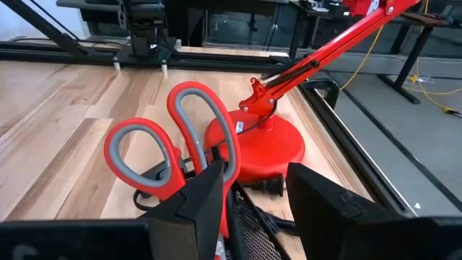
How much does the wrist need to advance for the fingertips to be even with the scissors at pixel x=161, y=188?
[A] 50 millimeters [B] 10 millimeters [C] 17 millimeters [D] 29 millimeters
D

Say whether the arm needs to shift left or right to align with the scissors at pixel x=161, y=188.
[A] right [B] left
B

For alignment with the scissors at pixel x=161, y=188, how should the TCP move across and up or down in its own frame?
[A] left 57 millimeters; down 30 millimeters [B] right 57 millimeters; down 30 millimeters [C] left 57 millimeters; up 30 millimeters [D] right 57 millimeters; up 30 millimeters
A

